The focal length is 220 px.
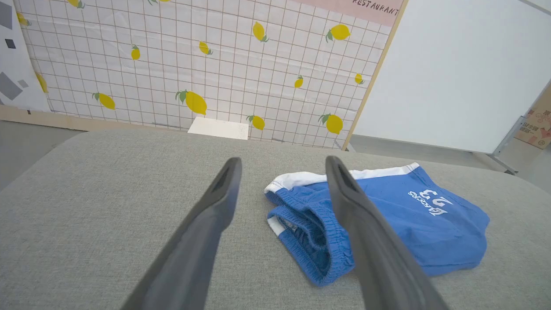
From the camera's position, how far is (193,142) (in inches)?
15.05

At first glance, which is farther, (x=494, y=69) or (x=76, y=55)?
(x=494, y=69)

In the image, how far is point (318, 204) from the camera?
0.237m

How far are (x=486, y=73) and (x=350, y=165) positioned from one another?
4.061 ft

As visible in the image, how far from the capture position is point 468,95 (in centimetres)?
112.9

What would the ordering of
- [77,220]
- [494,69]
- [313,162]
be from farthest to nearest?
1. [494,69]
2. [313,162]
3. [77,220]

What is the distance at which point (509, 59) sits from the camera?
3.364 ft

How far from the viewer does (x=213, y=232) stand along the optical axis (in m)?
0.079

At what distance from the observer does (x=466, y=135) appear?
128.3 cm

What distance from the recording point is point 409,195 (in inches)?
13.26

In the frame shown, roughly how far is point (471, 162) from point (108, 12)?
1.995m

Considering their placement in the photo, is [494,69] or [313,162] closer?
[313,162]

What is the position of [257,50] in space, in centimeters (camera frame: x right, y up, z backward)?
(-6.5, 37.6, -76.1)

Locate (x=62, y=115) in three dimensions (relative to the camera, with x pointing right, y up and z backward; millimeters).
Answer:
(-877, 161, -842)

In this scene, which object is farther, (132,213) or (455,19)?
(455,19)

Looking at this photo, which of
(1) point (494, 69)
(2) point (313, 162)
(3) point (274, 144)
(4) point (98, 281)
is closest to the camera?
(4) point (98, 281)

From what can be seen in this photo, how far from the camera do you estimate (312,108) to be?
90.6 centimetres

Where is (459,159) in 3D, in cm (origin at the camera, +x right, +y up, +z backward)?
(117.6, -3.1, -134.9)

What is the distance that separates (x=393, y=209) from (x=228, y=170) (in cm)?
25.0

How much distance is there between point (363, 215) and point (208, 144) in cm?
34.0

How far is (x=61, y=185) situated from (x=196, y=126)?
59.9cm

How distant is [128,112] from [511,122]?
2080mm

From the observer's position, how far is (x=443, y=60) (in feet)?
3.311
